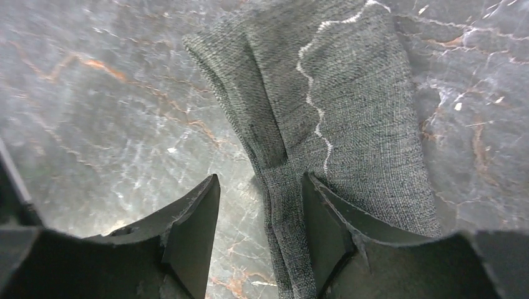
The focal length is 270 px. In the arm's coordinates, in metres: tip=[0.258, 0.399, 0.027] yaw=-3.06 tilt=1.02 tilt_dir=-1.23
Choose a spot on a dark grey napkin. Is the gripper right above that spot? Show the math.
Dark grey napkin: at (302, 60)
Where the gripper would land: (265, 180)
Offset right in the image ≈ 0.025 m
Offset up in the image ≈ 0.062 m
Image right, in the arm's axes = (cos(yaw), sin(yaw)) = (cos(-3.06), sin(-3.06)) = (-0.997, -0.082)
Image up, in the arm's axes = (-sin(yaw), cos(yaw)) = (0.082, -0.997)
Move = offset right × image right + offset up × image up = 0.025 × (-0.997, -0.082) + 0.062 × (0.082, -0.997) = (-0.020, -0.064) m
New position = tip + move = (0.258, 0.399) + (-0.020, -0.064) = (0.238, 0.335) m
Length of the move = √((-0.020)² + (-0.064)²) = 0.067 m
Lined up (within 0.02 m)? 0.067 ≥ 0.02, so no
